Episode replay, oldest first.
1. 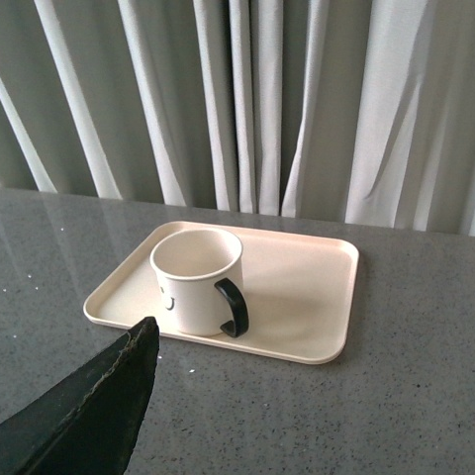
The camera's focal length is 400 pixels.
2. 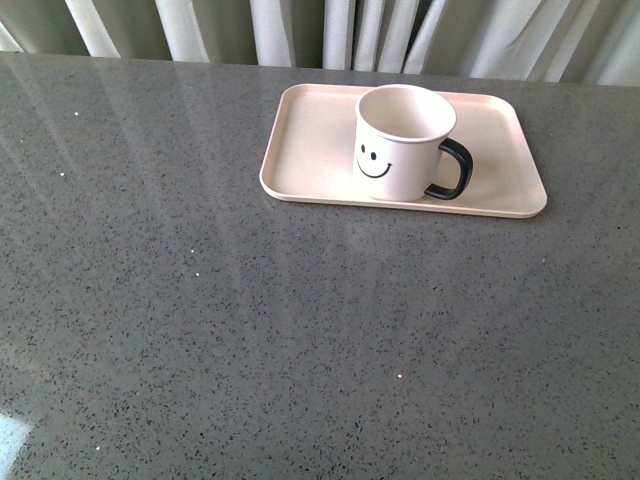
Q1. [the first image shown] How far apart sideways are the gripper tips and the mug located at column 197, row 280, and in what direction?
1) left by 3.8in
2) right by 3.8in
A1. 1

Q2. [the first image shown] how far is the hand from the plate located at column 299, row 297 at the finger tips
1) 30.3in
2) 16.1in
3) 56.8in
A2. 2

